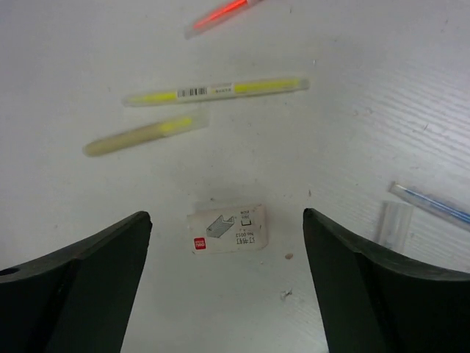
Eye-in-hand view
Question: Would a line sliding down from the top of the photo reach the blue pen near (451,213) before the red pen near (225,11)?
Answer: no

Question: A sideways reach starts at the red pen near (225,11) and ends at the blue pen near (451,213). Which image direction is that, right or left?
Answer: right

Question: If the camera were rotated 180 degrees about its viewing axis, would the blue pen near (451,213) appear to the left of the gripper?
Answer: yes

